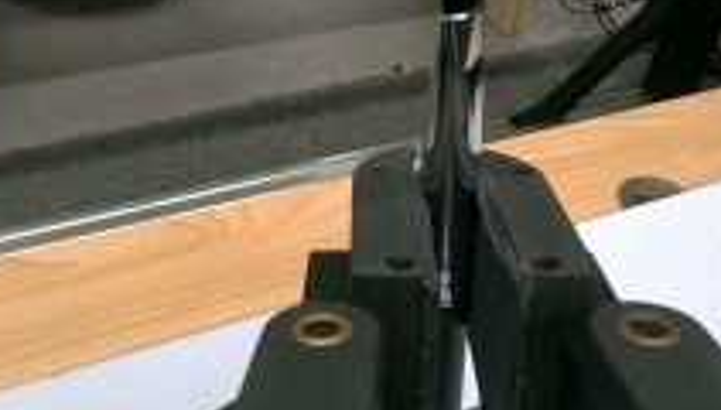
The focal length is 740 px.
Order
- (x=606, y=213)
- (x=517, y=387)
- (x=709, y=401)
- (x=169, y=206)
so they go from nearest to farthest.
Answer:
(x=709, y=401), (x=517, y=387), (x=606, y=213), (x=169, y=206)

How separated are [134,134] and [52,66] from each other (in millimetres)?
304

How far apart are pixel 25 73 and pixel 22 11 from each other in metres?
0.260

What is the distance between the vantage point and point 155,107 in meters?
1.457

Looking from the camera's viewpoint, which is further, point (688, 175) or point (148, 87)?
point (148, 87)

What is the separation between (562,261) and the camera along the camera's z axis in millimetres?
81

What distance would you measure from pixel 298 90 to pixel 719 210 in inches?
46.21

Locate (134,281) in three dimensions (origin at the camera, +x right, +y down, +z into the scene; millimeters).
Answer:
(-115, 39, 383)

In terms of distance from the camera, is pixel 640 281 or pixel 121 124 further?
pixel 121 124

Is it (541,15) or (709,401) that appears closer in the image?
(709,401)

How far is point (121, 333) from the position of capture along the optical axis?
36.0cm

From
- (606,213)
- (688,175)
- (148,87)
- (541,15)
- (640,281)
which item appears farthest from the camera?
(541,15)

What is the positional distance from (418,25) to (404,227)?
5.591 ft

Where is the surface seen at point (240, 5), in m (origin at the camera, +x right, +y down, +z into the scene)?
(-0.286, -0.479, 1.756)

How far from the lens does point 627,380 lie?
0.211ft

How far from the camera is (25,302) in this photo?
370 millimetres

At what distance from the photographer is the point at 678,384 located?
0.063m

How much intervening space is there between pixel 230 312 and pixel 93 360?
67 millimetres

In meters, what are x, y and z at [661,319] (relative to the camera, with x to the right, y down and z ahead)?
(0.029, 0.011, 0.072)

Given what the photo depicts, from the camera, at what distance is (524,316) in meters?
0.079

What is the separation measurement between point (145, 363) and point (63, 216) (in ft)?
3.281

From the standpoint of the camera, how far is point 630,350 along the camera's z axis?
68mm

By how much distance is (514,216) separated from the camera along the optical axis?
9.1cm
